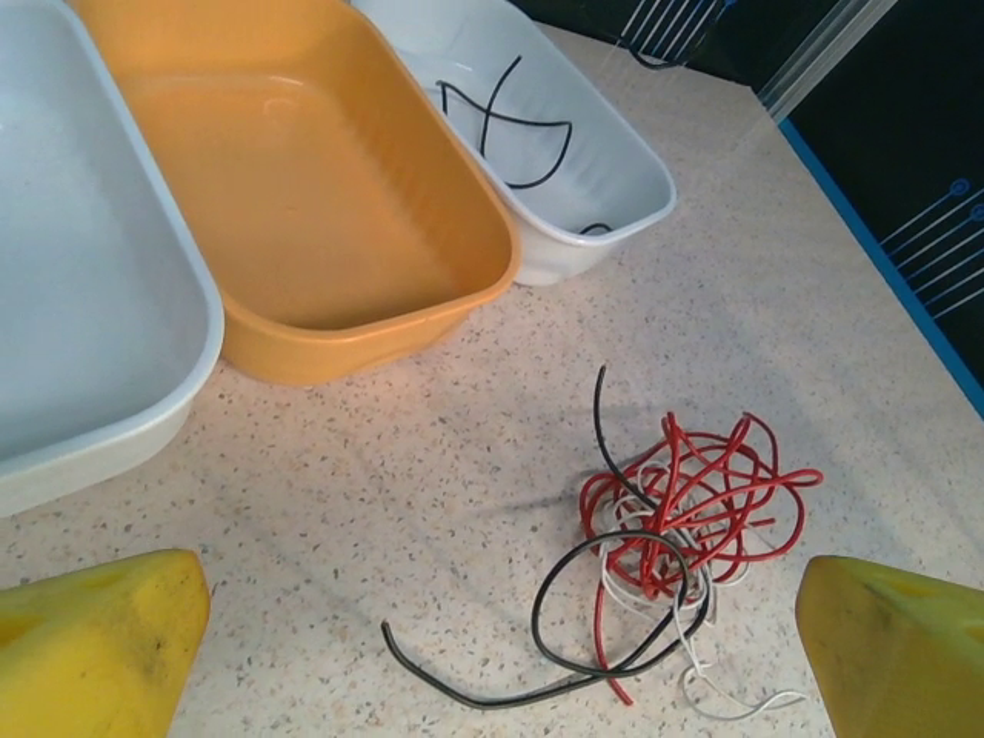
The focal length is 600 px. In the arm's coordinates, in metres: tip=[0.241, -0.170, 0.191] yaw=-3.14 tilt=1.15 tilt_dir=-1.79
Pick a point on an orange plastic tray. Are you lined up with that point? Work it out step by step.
Orange plastic tray: pixel (354, 234)
Spot straight below the gripper: (292, 706)
Offset right in the picture ≈ -0.016 m (measured in the arm's xy plane; from this camera angle, the point appears right of the landing spot)
Offset up in the picture ≈ 0.246 m
Picture right, in the arm's axes = (cos(yaw), sin(yaw)) = (cos(-3.14), sin(-3.14)) = (-1.000, -0.002)
Picture up, in the arm's axes = (-sin(yaw), cos(yaw)) = (0.002, -1.000)
Move = offset right * picture right + offset up * picture up = -0.016 * (-1.000, -0.002) + 0.246 * (0.002, -1.000) = (0.016, -0.246) m
New position = tip + move = (0.241, -0.170) + (0.016, -0.246) = (0.257, -0.416) m
Distance to move = sqrt(0.016^2 + (-0.246)^2) = 0.247 m
Lined up (within 0.02 m)? 0.247 >= 0.02, so no
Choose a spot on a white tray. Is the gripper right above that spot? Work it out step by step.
White tray: pixel (111, 308)
Spot straight below the gripper: (292, 706)
Offset right in the picture ≈ -0.114 m
Offset up in the picture ≈ 0.152 m
Picture right, in the arm's axes = (cos(yaw), sin(yaw)) = (cos(-3.14), sin(-3.14)) = (-1.000, -0.002)
Picture up, in the arm's axes = (-sin(yaw), cos(yaw)) = (0.002, -1.000)
Move = offset right * picture right + offset up * picture up = -0.114 * (-1.000, -0.002) + 0.152 * (0.002, -1.000) = (0.114, -0.152) m
New position = tip + move = (0.241, -0.170) + (0.114, -0.152) = (0.355, -0.322) m
Distance to move = sqrt(0.114^2 + (-0.152)^2) = 0.190 m
Lined up (within 0.02 m)? 0.190 >= 0.02, so no
